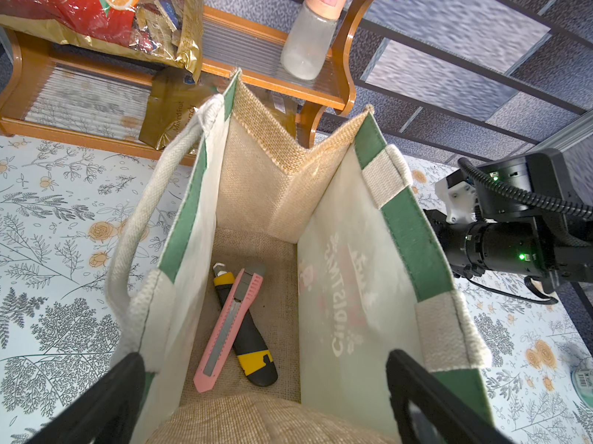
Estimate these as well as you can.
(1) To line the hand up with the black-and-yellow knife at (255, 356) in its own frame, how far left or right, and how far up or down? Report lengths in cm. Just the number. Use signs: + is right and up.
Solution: (-0.9, -18.4)
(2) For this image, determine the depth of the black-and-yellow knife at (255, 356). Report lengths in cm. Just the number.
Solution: 29.9
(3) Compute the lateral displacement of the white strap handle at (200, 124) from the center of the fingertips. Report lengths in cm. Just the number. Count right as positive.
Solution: -4.0
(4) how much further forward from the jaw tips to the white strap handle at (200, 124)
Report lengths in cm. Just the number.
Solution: 10.7
